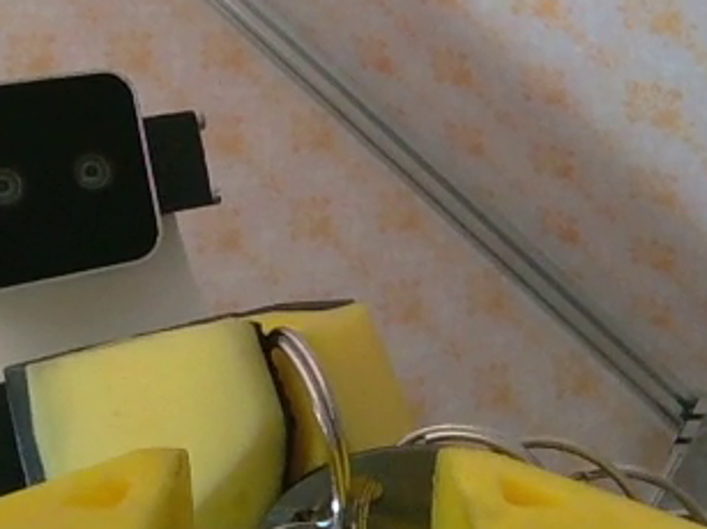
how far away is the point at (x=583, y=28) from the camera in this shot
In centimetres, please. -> 65.7 centimetres
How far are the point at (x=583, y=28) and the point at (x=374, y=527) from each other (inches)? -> 23.5 inches
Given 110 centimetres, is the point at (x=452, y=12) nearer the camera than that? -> yes
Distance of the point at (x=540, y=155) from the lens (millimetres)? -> 811 millimetres
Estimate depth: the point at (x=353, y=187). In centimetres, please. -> 91.5 centimetres
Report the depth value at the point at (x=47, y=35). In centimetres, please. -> 84.0 centimetres
